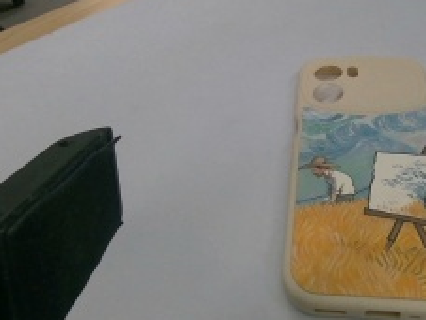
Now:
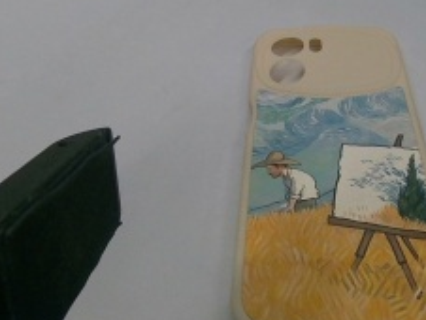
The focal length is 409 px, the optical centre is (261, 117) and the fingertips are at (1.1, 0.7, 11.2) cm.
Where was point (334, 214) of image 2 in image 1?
[369, 207]
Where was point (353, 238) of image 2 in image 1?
[385, 226]
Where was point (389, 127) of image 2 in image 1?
[417, 139]
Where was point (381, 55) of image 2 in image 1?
[411, 81]
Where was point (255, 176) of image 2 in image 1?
[301, 175]
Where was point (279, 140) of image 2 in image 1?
[322, 147]
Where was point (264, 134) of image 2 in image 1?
[309, 143]
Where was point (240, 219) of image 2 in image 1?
[289, 208]
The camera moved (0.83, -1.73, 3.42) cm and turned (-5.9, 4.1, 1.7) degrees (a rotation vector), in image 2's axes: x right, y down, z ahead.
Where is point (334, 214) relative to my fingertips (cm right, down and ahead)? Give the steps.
In image 1: (369, 207)
Lens distortion: small
Without the rotation = (369, 207) rotated by (5.9, -4.1, -1.7) degrees = (339, 160)
Parallax in y = 160 − 214 = -54 px
Pixels from centre = 160 − 117 = 43 px
Depth = (focal length × move down − pixels from centre × move ahead) ÷ parallax = (409 × (-1.73) − 43 × 3.42) ÷ (-54) = (-707.57 − 147.06) ÷ (-54) = -854.63 ÷ (-54) = 15.8 cm
Right of the camera = (x − centre x) × depth ÷ focal length = (334 − 261) × 15.8 ÷ 409 = 2.8 cm
Down from the camera = (y − centre y) × depth ÷ focal length = (214 − 117) × 15.8 ÷ 409 = 3.7 cm
From the fingertips = (right, down, depth) − fingertips = (2.8, 3.7, 15.8) − (1.1, 0.7, 11.2) = (1.7, 3.0, 4.6) cm
If I closed now, would that point be between the fingertips? no
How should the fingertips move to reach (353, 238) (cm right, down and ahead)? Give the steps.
In image 1: (385, 226)
Lens distortion: small
Without the rotation = (385, 226) rotated by (5.9, -4.1, -1.7) degrees = (354, 177)
Parallax in y = 177 − 238 = -61 px
Pixels from centre = 177 − 117 = 60 px
Depth = (focal length × move down − pixels from centre × move ahead) ÷ parallax = (409 × (-1.73) − 60 × 3.42) ÷ (-61) = (-707.57 − 205.2) ÷ (-61) = -912.77 ÷ (-61) = 15.0 cm
Right of the camera = (x − centre x) × depth ÷ focal length = (353 − 261) × 15.0 ÷ 409 = 3.4 cm
Down from the camera = (y − centre y) × depth ÷ focal length = (238 − 117) × 15.0 ÷ 409 = 4.4 cm
From the fingertips = (right, down, depth) − fingertips = (3.4, 4.4, 15.0) − (1.1, 0.7, 11.2) = (2.3, 3.7, 3.8) cm
If I closed now, would that point be between the fingertips? no
